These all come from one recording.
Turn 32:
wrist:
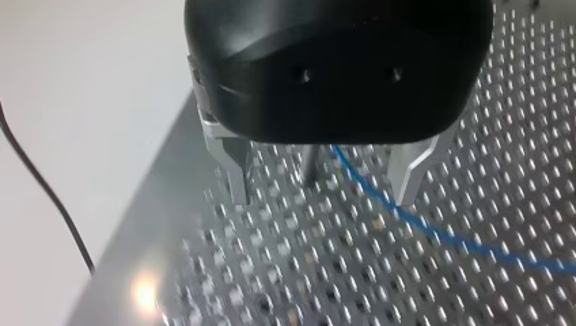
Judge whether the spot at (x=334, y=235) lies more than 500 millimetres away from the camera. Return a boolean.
false

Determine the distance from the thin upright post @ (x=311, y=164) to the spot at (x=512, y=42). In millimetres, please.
From the thin upright post @ (x=311, y=164) to the spot at (x=512, y=42) it is 256 millimetres.

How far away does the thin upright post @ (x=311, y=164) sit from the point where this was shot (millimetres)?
The depth of the thin upright post @ (x=311, y=164) is 308 millimetres.

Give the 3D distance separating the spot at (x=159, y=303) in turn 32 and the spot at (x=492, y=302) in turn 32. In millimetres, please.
The segment joining the spot at (x=159, y=303) in turn 32 and the spot at (x=492, y=302) in turn 32 has a length of 221 millimetres.

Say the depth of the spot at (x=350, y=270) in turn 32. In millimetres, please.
The camera sees the spot at (x=350, y=270) in turn 32 at a depth of 283 millimetres.

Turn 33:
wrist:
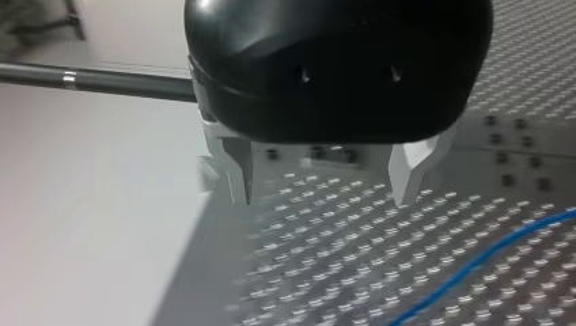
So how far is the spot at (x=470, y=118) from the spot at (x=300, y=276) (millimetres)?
The distance from the spot at (x=470, y=118) to the spot at (x=300, y=276) is 265 millimetres.

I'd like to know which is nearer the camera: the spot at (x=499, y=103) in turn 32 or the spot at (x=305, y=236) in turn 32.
Between the spot at (x=305, y=236) in turn 32 and the spot at (x=499, y=103) in turn 32, the nearer to the camera turns out to be the spot at (x=305, y=236) in turn 32.

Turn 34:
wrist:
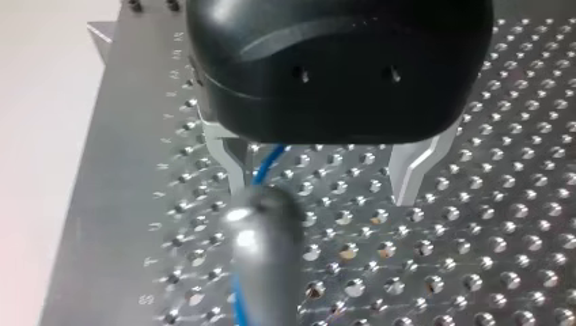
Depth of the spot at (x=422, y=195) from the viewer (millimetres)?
Along the camera's viewing axis, the spot at (x=422, y=195) is 240 millimetres out.

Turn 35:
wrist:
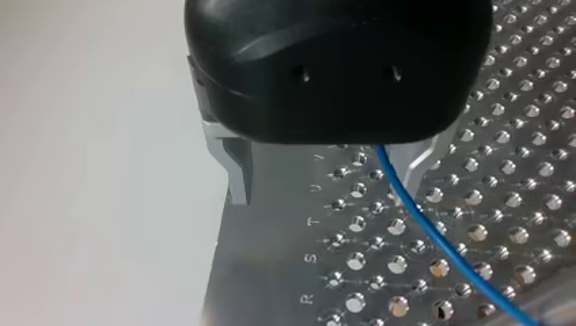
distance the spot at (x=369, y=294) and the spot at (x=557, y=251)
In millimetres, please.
The actual distance between the spot at (x=369, y=294) and the spot at (x=557, y=251) is close to 95 millimetres.

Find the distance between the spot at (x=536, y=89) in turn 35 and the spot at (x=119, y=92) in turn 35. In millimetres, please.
The 3D distance between the spot at (x=536, y=89) in turn 35 and the spot at (x=119, y=92) in turn 35 comes to 264 millimetres.

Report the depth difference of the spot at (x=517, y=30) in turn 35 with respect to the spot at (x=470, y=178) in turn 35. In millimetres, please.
The distance from the camera to the spot at (x=517, y=30) in turn 35 exceeds that to the spot at (x=470, y=178) in turn 35 by 53 millimetres.

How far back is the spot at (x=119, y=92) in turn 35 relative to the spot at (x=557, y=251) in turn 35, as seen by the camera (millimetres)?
The difference in camera distance, the spot at (x=119, y=92) in turn 35 minus the spot at (x=557, y=251) in turn 35, is 69 millimetres.

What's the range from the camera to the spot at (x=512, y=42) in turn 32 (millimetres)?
Along the camera's viewing axis, the spot at (x=512, y=42) in turn 32 is 407 millimetres out.

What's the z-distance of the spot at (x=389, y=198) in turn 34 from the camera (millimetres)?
The spot at (x=389, y=198) in turn 34 lies at roughly 239 millimetres from the camera.

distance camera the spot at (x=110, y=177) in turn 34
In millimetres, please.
The picture puts the spot at (x=110, y=177) in turn 34 at a depth of 243 millimetres.

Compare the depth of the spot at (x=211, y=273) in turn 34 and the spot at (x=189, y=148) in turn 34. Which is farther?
Of the two, the spot at (x=211, y=273) in turn 34 and the spot at (x=189, y=148) in turn 34, the farther is the spot at (x=189, y=148) in turn 34.

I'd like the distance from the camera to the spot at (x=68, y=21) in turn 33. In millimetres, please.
The spot at (x=68, y=21) in turn 33 sits 2031 millimetres from the camera.

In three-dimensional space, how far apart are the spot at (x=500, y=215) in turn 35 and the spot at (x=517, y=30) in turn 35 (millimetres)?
In the real scene, the spot at (x=500, y=215) in turn 35 and the spot at (x=517, y=30) in turn 35 are separated by 142 millimetres, point to point.

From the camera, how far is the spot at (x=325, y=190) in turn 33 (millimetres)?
Judging by eye, the spot at (x=325, y=190) in turn 33 is 356 millimetres from the camera.

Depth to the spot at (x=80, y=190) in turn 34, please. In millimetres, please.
The z-distance from the camera to the spot at (x=80, y=190) in turn 34 is 237 millimetres.

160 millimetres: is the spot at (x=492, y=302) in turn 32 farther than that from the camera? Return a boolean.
true

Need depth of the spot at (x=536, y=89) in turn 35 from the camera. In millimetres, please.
Along the camera's viewing axis, the spot at (x=536, y=89) in turn 35 is 254 millimetres out.

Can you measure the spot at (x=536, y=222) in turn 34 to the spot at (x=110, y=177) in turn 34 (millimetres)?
From the spot at (x=536, y=222) in turn 34 to the spot at (x=110, y=177) in turn 34 it is 244 millimetres.

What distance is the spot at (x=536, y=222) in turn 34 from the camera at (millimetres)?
The distance between the camera and the spot at (x=536, y=222) in turn 34 comes out to 232 millimetres.

